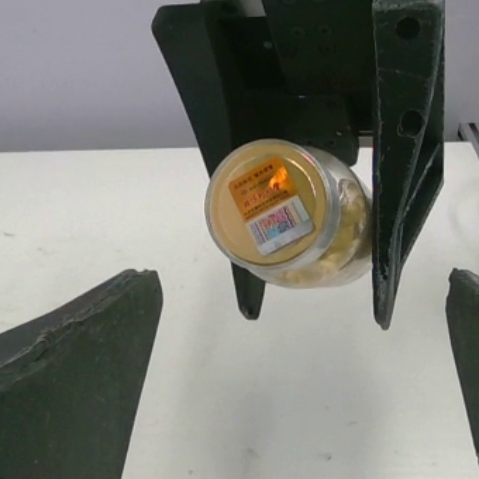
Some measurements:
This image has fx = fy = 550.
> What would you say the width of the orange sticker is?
12 millimeters
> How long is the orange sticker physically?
17 millimeters
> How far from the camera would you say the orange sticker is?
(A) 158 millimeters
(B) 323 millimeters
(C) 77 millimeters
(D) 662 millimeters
(A)
